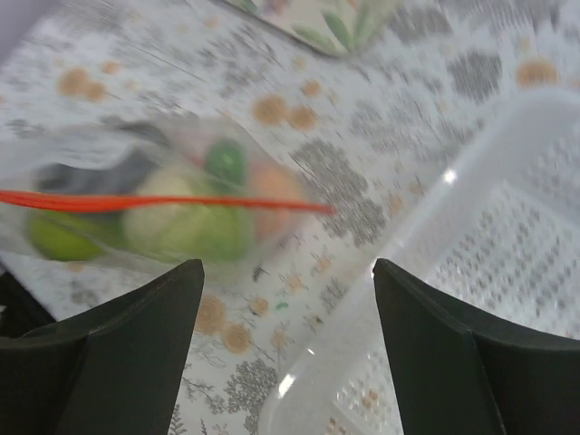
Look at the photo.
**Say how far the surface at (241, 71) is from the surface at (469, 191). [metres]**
roughly 0.295 metres

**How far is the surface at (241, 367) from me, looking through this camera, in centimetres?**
Roughly 35.3 centimetres.

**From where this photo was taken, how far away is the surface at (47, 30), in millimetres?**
Depth: 503 millimetres.

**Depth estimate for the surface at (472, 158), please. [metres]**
It's roughly 0.363 metres from the lens.

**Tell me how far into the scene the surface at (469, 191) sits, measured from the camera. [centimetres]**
It's 35.6 centimetres away.

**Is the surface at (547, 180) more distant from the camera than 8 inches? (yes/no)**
yes

